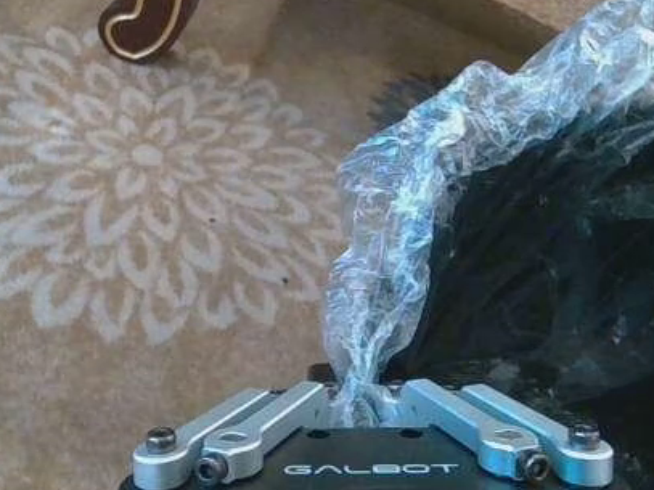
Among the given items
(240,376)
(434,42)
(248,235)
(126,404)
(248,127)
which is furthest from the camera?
(434,42)

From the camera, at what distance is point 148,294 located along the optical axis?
0.569m

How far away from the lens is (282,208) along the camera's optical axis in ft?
2.282

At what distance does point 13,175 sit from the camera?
596 millimetres

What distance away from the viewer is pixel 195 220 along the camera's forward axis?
643mm

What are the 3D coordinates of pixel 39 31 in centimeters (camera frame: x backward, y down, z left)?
(-73.7, -25.3, 34.0)

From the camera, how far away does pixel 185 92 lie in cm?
76.3

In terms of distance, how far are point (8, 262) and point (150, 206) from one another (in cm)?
14.5

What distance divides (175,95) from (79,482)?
18.08 inches

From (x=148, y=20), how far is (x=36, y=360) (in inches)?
16.39

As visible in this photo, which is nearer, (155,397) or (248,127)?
(155,397)

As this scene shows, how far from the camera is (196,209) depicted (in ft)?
2.142

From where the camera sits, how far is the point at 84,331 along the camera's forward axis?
1.720 feet

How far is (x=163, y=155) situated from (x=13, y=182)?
0.155 m

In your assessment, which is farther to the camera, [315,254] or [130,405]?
[315,254]

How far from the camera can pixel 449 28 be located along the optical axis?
113.5 centimetres

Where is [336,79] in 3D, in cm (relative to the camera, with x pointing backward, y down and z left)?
(-89.2, -23.3, -1.4)
